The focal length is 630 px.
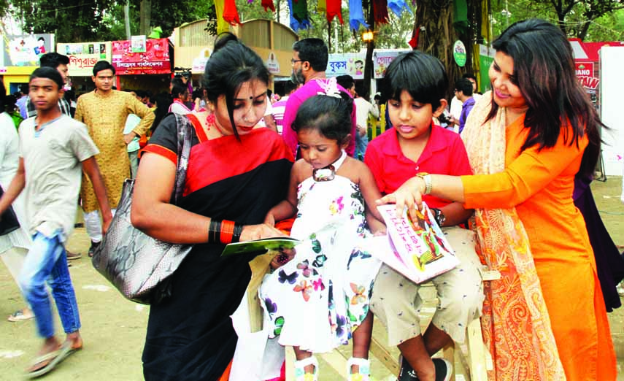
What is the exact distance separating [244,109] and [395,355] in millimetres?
2171

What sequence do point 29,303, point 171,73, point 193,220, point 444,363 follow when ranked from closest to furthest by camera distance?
point 193,220 < point 444,363 < point 29,303 < point 171,73

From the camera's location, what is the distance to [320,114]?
2438mm

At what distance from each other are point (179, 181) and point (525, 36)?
134 cm

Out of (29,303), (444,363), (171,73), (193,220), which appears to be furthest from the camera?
(171,73)

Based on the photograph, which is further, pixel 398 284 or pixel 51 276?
pixel 51 276

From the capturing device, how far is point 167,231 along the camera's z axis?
2.11m

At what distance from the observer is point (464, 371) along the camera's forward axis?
2576 mm

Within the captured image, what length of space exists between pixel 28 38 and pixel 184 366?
74.5 feet

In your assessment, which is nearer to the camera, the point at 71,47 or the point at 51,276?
the point at 51,276

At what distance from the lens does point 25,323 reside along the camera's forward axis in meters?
4.54

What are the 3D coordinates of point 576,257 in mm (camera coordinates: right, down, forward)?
(1003, 253, 2389)

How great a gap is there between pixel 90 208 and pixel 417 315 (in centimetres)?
451

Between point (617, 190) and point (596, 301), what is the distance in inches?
326

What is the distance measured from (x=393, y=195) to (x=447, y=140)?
44 centimetres

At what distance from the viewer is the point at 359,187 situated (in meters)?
2.47

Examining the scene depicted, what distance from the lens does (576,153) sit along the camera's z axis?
2279 mm

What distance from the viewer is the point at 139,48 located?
869 inches

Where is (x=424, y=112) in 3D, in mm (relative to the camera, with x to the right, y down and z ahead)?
(426, -294, 2389)

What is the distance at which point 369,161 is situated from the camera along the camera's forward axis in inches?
101

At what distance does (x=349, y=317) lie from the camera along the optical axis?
2344 millimetres

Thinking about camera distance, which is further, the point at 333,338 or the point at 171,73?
the point at 171,73

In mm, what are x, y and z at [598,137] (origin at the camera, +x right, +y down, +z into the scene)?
(1074, -199, 2369)
